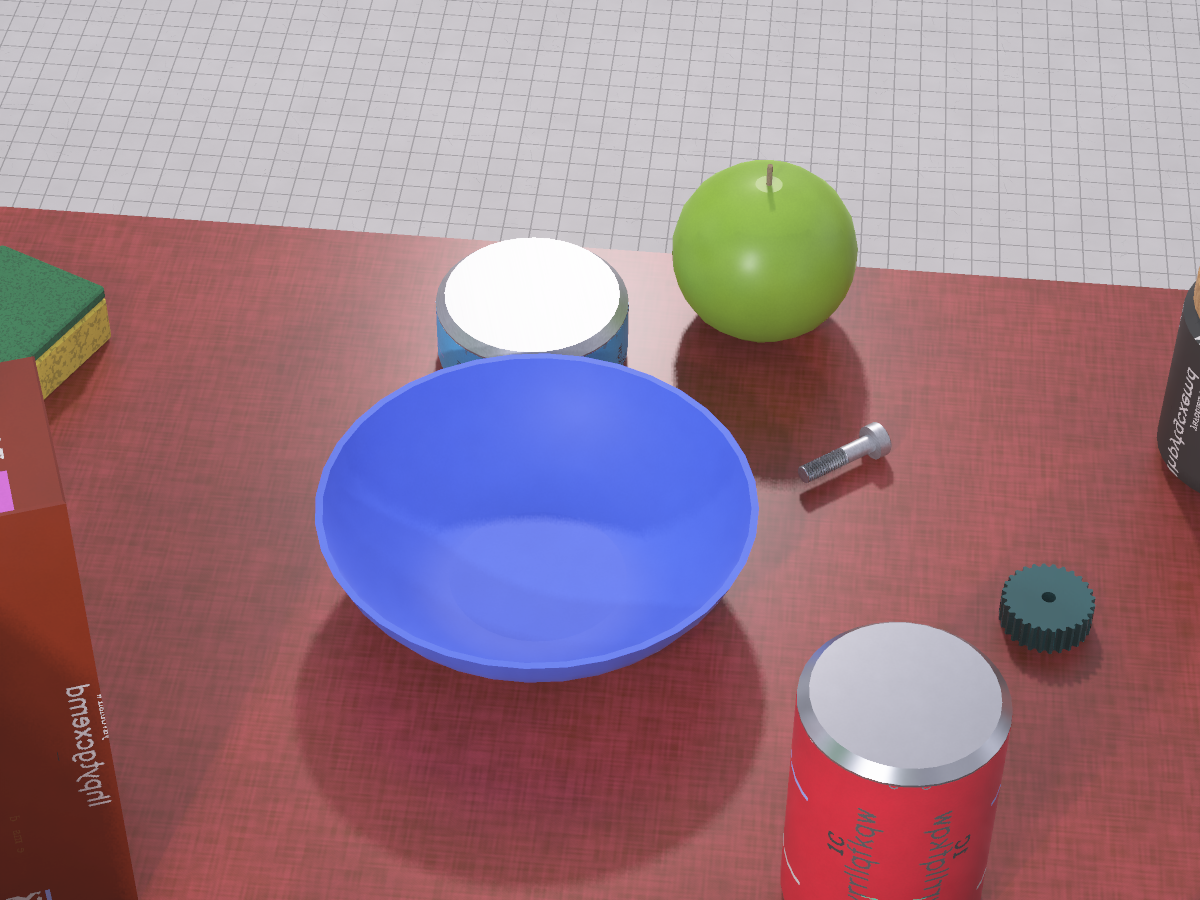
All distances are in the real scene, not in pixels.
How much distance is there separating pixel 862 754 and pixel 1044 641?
201mm

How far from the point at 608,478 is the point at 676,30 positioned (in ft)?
5.962

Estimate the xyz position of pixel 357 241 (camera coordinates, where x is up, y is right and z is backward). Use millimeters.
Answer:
(98, -114, -1269)

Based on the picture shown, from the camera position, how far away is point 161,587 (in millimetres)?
1109

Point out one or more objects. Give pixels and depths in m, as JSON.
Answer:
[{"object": "bowl", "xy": [536, 516], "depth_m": 1.135}]

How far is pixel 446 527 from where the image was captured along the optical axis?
1.128 meters

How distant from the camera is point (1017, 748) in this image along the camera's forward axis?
3.450 feet

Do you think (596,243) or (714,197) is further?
(596,243)

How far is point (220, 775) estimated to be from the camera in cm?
103.9

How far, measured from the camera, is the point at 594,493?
1.141 m

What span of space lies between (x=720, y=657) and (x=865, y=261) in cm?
157.7

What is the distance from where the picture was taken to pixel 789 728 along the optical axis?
1.058 metres

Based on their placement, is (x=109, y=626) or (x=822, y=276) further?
(x=822, y=276)

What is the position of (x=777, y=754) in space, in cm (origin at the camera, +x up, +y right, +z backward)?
(-11.8, 6.9, -104.8)

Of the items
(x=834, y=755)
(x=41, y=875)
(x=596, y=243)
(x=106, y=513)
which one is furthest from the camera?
(x=596, y=243)

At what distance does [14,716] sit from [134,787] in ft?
0.432

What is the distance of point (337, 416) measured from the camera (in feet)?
3.882

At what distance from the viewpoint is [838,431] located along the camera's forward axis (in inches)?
46.42
